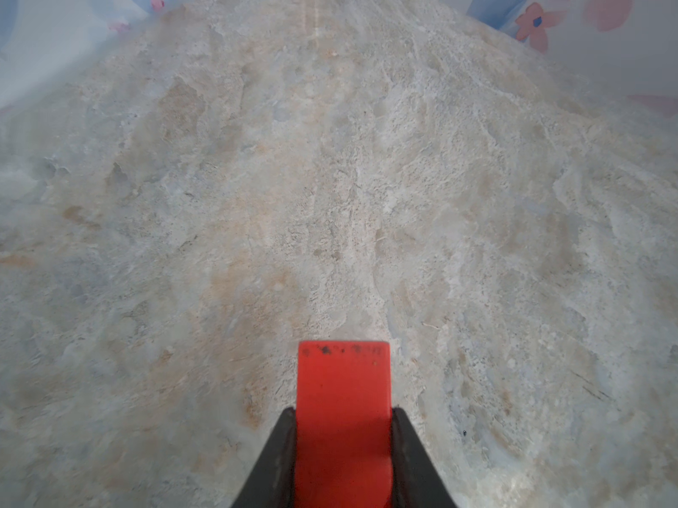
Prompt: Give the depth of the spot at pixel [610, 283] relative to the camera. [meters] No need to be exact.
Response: 0.20m

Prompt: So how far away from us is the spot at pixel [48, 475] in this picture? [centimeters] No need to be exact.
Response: 15cm

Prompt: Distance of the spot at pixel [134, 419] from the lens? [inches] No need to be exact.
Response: 6in

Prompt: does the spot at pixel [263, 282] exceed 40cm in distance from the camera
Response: no

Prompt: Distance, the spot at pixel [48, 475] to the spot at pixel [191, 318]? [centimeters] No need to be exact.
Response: 10cm

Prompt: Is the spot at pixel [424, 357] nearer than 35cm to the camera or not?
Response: yes

